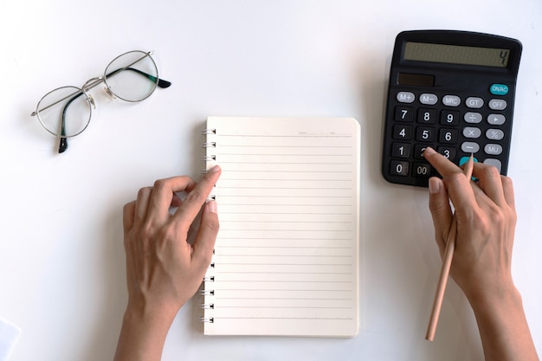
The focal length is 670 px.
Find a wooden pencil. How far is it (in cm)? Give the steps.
Pixel: (446, 263)
Edges: (429, 339), (472, 154)
Size in the image = √((472 - 429)² + (339 - 154)²) = 190 px
Actual size ≈ 16.9 cm
Distance from the camera = focal length × actual size / size in the image = 670 × 16.9 / 190 = 59.6 cm
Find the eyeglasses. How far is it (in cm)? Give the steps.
Pixel: (80, 104)
Edges: (42, 125), (155, 64)
Size in the image = √((155 - 42)² + (125 - 64)²) = 128 px
Actual size ≈ 12.7 cm
Distance from the camera = focal length × actual size / size in the image = 670 × 12.7 / 128 = 66.5 cm
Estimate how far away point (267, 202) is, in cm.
65.0
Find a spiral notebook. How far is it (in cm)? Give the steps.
Pixel: (284, 228)
Edges: (282, 335), (286, 119)
Size in the image = √((286 - 282)² + (335 - 119)²) = 216 px
Actual size ≈ 20.9 cm
Distance from the camera = focal length × actual size / size in the image = 670 × 20.9 / 216 = 64.8 cm
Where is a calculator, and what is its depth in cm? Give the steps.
Pixel: (448, 101)
Edges: (396, 183), (491, 35)
Size in the image = √((491 - 396)² + (183 - 35)²) = 176 px
Actual size ≈ 16.8 cm
Distance from the camera = focal length × actual size / size in the image = 670 × 16.8 / 176 = 64.0 cm
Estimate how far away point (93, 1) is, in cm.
67.5
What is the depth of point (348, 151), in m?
0.65
